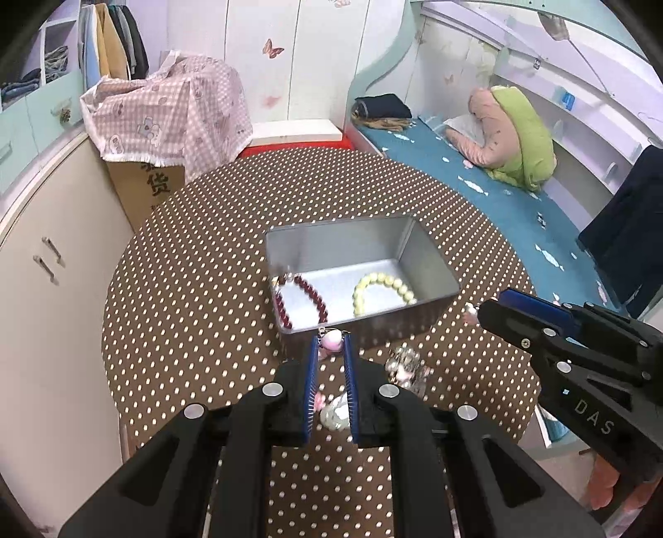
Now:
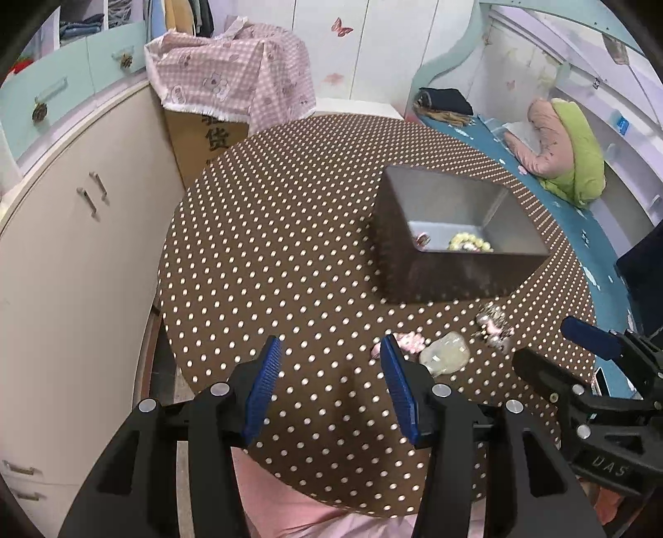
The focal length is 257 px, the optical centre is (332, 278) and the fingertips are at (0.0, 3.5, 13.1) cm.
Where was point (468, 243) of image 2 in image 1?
[376, 284]
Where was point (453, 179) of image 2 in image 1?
[350, 224]
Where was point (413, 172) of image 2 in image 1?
[300, 230]
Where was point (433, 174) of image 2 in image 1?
[324, 225]
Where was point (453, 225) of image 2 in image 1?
[362, 266]
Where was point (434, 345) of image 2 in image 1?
[334, 402]
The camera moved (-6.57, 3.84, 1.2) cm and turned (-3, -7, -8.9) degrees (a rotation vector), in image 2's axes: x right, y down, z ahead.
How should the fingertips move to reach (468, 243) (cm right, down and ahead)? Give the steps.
Match in image 1: (376, 284)
Lens distortion: too large to triangulate
Estimated depth ≈ 24.0 cm
Right of the camera ≈ 14.2 cm
Down from the camera ≈ -3.6 cm
From the fingertips = (right, down, depth) - fingertips = (14.2, -3.6, 24.0) - (0.0, 3.5, 13.1) = (14.2, -7.1, 10.9) cm
Between the fingers? no
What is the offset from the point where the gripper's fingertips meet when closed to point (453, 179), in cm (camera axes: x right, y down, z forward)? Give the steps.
Match in image 1: (350, 224)
Lens distortion: too large to triangulate
Estimated depth ≈ 20.7 cm
Right of the camera ≈ 11.3 cm
Down from the camera ≈ -9.2 cm
From the fingertips = (right, down, depth) - fingertips = (11.3, -9.2, 20.7) - (0.0, 3.5, 13.1) = (11.3, -12.7, 7.6) cm
Between the fingers? no
